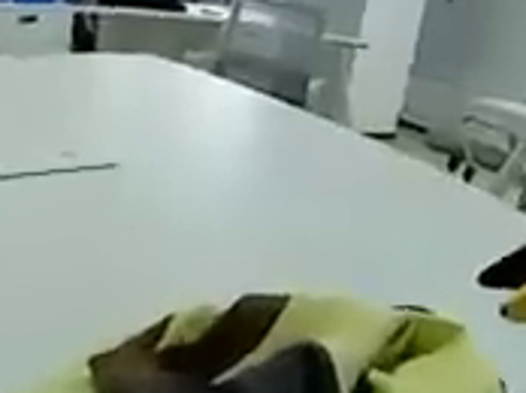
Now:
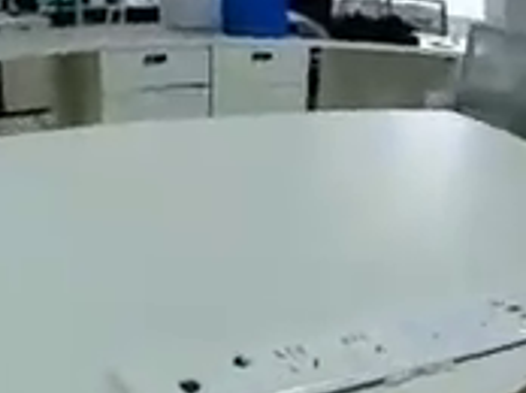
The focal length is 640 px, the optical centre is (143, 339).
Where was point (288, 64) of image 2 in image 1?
[52, 27]
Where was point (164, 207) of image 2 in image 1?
out of view
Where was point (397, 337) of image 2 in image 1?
out of view
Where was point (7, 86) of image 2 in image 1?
out of view
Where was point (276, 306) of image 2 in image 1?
out of view
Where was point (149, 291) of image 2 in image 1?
out of view
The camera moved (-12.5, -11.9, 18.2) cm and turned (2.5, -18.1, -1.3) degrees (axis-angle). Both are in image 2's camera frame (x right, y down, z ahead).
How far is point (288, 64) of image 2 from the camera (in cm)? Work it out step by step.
Same point in image 1: (52, 27)
Lens distortion: too large to triangulate
Depth ≈ 220.2 cm
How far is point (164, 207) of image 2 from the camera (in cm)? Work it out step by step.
Same point in image 1: out of view, so can't triangulate
Depth ≈ 54.4 cm
